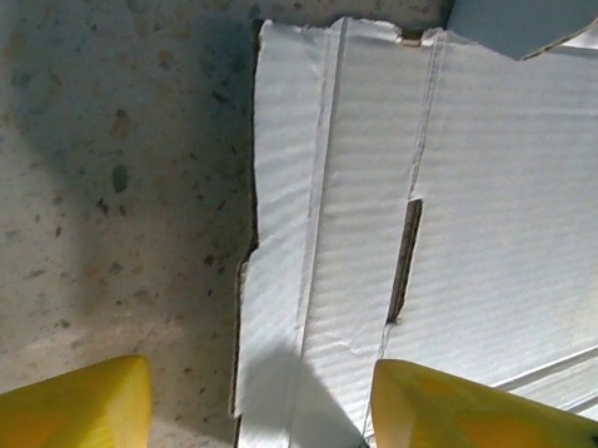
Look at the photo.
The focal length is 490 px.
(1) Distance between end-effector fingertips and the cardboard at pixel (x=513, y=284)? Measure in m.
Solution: 0.127 m.
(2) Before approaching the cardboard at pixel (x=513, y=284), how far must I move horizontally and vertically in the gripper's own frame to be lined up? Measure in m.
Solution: Right 0.093 m and down 0.034 m.
